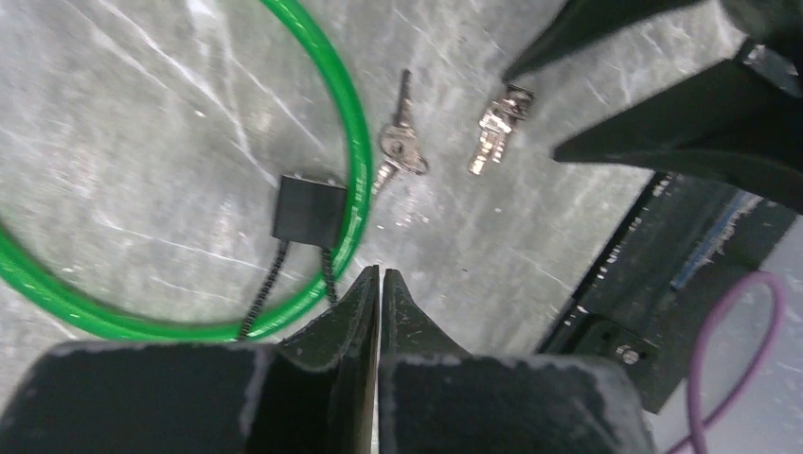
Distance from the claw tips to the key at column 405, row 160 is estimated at 88 millimetres.
